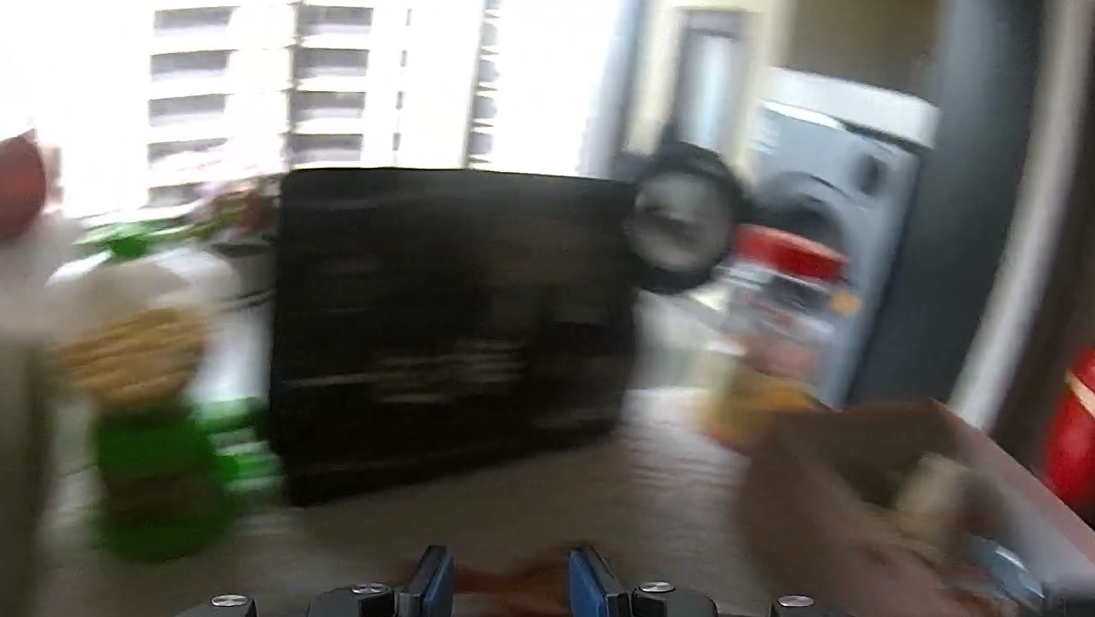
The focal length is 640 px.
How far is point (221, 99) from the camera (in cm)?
197.8
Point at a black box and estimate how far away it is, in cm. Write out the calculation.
Location: (451, 334)
Opposite edges: (452, 170), (452, 470)
Size in pixels = 470 - 170 = 300 px
Real size ~ 15.9 cm
Depth = focal length * real size / size in pixels = 640 * 15.9 / 300 = 33.9 cm
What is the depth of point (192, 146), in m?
2.020
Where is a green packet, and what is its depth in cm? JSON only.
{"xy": [154, 458], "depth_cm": 25.4}
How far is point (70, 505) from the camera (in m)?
0.271
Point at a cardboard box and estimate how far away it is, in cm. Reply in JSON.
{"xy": [923, 516], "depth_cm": 30.4}
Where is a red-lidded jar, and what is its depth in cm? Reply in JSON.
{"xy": [782, 320], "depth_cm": 38.6}
